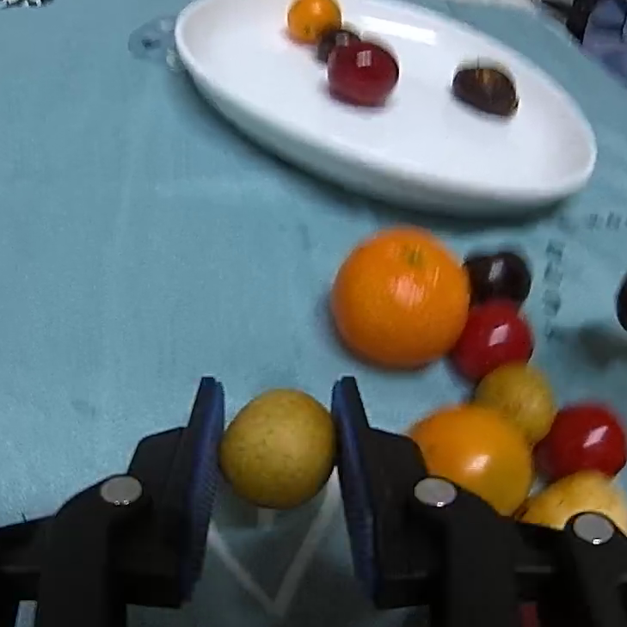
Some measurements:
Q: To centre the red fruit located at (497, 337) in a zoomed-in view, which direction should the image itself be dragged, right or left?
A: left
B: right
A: A
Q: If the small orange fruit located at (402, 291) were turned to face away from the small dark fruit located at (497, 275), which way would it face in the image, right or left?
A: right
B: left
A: B
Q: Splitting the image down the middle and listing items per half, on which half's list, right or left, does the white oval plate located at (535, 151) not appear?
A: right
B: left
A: B
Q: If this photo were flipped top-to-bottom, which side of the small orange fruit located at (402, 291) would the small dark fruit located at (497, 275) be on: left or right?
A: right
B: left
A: A
